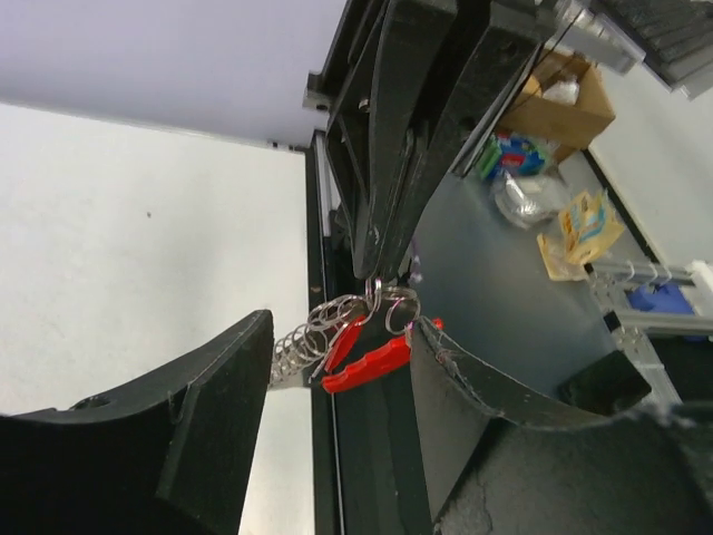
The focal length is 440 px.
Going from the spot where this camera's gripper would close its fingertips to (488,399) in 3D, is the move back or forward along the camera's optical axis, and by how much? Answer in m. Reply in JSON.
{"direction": "back", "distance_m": 0.070}

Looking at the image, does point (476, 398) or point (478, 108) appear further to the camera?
point (478, 108)

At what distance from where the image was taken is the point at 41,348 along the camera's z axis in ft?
1.602

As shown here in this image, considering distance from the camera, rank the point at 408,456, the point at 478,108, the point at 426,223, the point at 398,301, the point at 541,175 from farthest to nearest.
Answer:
the point at 541,175
the point at 426,223
the point at 408,456
the point at 398,301
the point at 478,108

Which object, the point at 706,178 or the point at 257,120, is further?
the point at 706,178

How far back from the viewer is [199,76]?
0.738m

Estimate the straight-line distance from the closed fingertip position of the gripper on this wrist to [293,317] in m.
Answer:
0.465

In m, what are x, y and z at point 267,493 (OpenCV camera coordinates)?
(-0.093, 0.239, 0.471)

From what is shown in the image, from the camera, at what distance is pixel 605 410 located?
2.130ft

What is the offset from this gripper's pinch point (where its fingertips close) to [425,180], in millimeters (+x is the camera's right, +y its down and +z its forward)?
(36, -58, 43)

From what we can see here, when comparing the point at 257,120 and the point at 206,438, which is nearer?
the point at 206,438

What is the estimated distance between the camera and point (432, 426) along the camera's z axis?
102 mm

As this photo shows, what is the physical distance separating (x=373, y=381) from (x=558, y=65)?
2.808ft

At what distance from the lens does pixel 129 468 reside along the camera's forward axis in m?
0.058

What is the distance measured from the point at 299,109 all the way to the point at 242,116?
0.348 feet

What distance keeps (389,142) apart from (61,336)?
0.495m

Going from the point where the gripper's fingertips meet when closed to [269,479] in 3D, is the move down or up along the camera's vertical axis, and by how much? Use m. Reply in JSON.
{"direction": "down", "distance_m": 0.211}

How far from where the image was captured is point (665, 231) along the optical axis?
6.177 feet

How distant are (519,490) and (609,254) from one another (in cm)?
93.2

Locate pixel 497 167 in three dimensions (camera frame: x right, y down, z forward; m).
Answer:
(0.290, -0.212, 0.886)

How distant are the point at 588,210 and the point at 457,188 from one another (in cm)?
24.8

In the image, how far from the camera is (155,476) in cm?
6.5

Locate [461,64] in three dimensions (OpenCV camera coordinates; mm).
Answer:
(40, -78, 163)

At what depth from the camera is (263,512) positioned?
46.0 cm

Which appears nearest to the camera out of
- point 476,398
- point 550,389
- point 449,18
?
point 476,398

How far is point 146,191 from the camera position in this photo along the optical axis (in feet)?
2.152

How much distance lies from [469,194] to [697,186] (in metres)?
1.474
